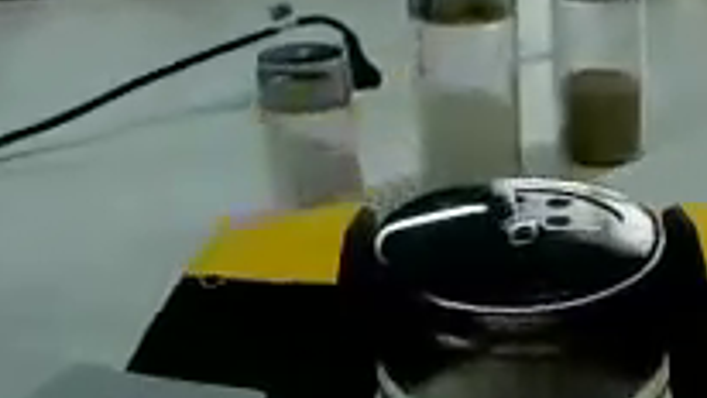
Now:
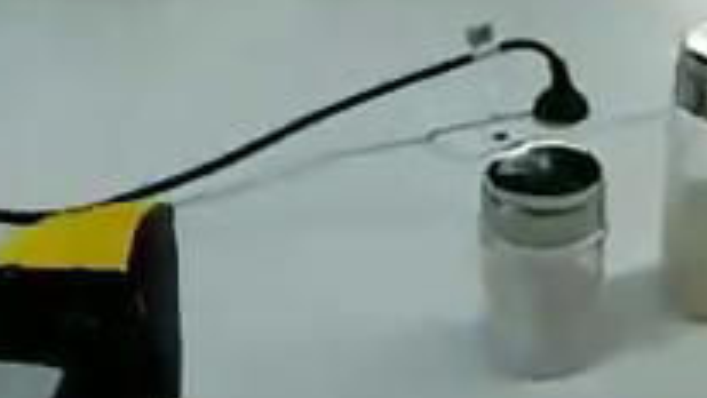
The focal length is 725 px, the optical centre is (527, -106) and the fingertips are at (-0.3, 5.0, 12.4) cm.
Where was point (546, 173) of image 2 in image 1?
[302, 57]
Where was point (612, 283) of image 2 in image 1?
[374, 186]
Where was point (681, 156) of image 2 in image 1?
[426, 71]
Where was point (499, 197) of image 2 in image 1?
[264, 71]
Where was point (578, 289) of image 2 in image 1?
[335, 170]
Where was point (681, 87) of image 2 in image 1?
out of view
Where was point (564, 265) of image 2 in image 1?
[320, 144]
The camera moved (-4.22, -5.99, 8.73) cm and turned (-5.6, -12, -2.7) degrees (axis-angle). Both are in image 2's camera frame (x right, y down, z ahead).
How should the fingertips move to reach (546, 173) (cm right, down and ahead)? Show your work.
Match in image 1: (302, 57)
Lens distortion: noticeable, but triangulation still works here
Without the rotation = (302, 57) rotated by (5.6, 12, 2.7) degrees = (457, -28)
Shift in y = -28 - 173 = -201 px
Pixels from centre = -28 - (-106) = 78 px
Depth = (focal length · move down - pixels from centre · move ahead) / shift = (725 · (-5.99) - 78 · 8.73) / (-201) = (-4342.75 - 680.94) / (-201) = -5023.69 / (-201) = 25.0 cm
Right of the camera ≈ 0.7 cm
Down from the camera ≈ 10.2 cm
From the fingertips = (right, down, depth) - fingertips = (0.7, 10.2, 25.0) - (-0.3, 5.0, 12.4) = (1.0, 5.2, 12.6) cm
Between the fingers? no
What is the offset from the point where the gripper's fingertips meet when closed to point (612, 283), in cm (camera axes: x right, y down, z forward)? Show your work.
Match in image 1: (374, 186)
Lens distortion: too large to triangulate
Estimated depth ≈ 29.6 cm
Right of the camera ≈ 3.9 cm
Down from the camera ≈ 17.8 cm
From the fingertips = (right, down, depth) - fingertips = (3.9, 17.8, 29.6) - (-0.3, 5.0, 12.4) = (4.2, 12.8, 17.2) cm
Between the fingers? no
